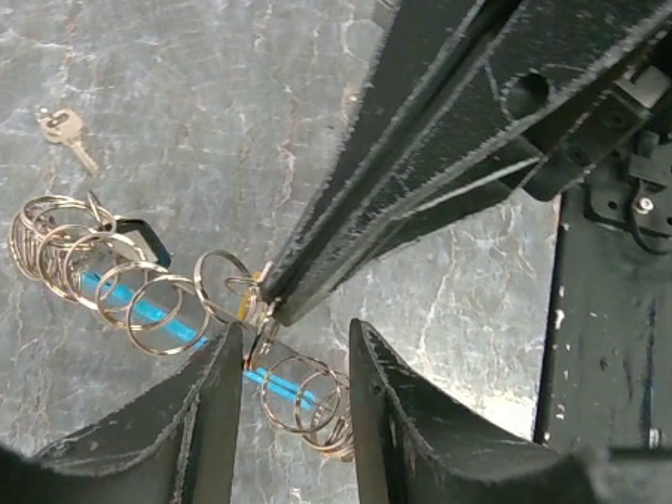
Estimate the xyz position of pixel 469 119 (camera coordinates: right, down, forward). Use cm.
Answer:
(2.6, -2.6, 11.7)

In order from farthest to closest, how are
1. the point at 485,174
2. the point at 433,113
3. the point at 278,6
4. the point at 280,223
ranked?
1. the point at 278,6
2. the point at 280,223
3. the point at 485,174
4. the point at 433,113

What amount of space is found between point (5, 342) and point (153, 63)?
20.3cm

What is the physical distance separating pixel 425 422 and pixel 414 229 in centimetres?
8.8

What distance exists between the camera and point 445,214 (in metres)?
0.170

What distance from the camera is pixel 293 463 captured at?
311mm

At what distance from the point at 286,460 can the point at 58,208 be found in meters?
0.195

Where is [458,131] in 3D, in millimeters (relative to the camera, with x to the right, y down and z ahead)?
(24, -24, 119)

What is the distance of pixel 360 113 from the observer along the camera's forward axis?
0.427 ft

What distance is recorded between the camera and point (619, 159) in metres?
0.402

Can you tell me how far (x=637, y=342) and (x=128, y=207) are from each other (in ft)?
1.055

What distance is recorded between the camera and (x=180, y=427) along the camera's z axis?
81 millimetres

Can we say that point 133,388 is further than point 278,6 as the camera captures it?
No

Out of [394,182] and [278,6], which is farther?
[278,6]

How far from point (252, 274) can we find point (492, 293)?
14.8cm

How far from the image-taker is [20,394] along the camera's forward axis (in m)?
0.302

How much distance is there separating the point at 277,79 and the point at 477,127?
0.304 meters

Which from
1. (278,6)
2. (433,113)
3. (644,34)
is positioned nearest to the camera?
(644,34)

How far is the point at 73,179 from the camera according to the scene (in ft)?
1.147

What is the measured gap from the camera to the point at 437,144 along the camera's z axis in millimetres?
122

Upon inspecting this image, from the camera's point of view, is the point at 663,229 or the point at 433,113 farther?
the point at 663,229

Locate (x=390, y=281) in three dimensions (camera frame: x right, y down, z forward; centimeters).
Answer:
(3.2, 1.8, 35.8)

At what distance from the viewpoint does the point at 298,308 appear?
15.0 cm
